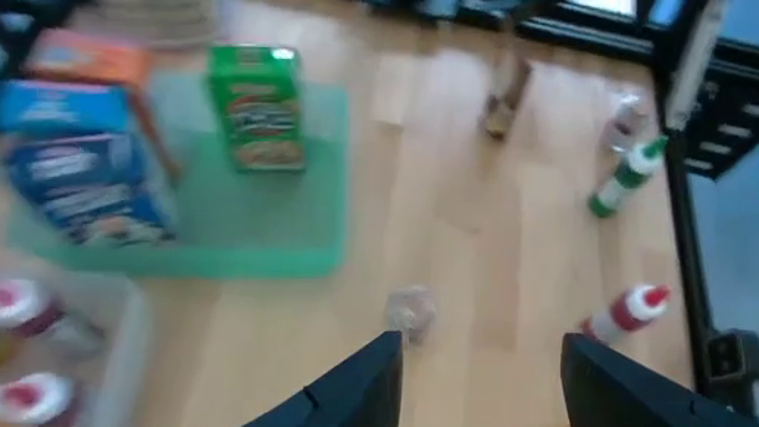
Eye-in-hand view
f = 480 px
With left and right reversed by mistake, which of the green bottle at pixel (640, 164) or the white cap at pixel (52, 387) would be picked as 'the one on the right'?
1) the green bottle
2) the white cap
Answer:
2
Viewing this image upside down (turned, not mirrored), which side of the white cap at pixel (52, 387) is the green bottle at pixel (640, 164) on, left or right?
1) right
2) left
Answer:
2
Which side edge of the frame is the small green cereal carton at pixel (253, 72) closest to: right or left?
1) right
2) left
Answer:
2
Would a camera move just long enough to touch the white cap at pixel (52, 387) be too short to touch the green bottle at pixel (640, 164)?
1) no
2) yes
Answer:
2
